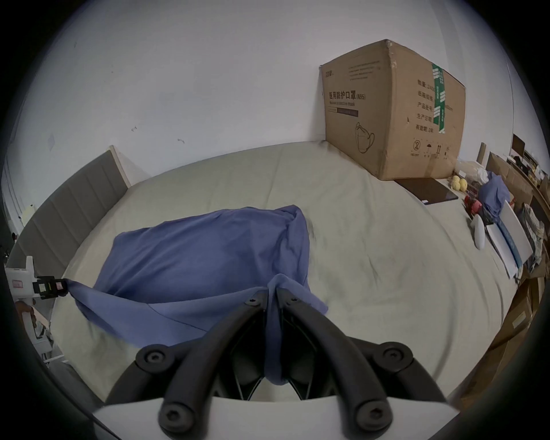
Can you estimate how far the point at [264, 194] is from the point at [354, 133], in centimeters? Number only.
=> 49.1
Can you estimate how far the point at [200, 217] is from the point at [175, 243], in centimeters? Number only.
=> 9.2
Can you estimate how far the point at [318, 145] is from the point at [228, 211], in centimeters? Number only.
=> 70.2
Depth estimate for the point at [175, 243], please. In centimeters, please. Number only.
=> 33.7
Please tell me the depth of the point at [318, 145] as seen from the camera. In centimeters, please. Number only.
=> 83.5
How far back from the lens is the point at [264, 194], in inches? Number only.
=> 18.8
